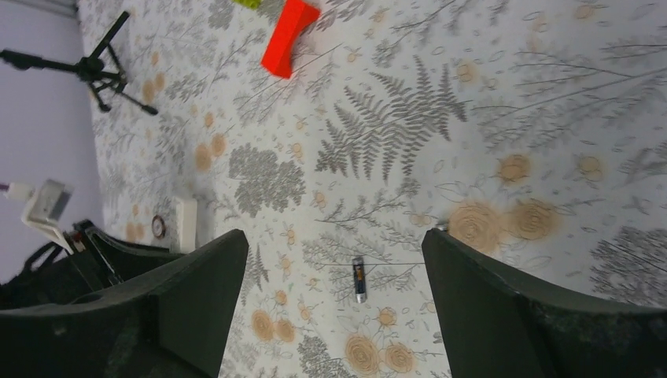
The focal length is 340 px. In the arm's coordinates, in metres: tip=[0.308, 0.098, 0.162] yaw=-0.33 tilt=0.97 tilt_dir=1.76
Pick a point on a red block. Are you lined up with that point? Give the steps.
Red block: at (300, 15)
Going straight down, the gripper lands at: (450, 203)
Offset right in the image ~ -0.136 m
Offset up in the image ~ 0.173 m
Image right, in the arm's axes = (cos(yaw), sin(yaw)) = (cos(-0.33), sin(-0.33)) = (0.946, -0.324)
Image up, in the arm's axes = (-sin(yaw), cos(yaw)) = (0.324, 0.946)
Move = offset right * image right + offset up * image up = -0.136 * (0.946, -0.324) + 0.173 * (0.324, 0.946) = (-0.073, 0.208) m
Target = tip + move = (0.308, 0.098) + (-0.073, 0.208) = (0.235, 0.306) m
Distance to move = sqrt((-0.073)**2 + 0.208**2) = 0.220 m
Lined up (within 0.02 m)? 0.220 >= 0.02, so no
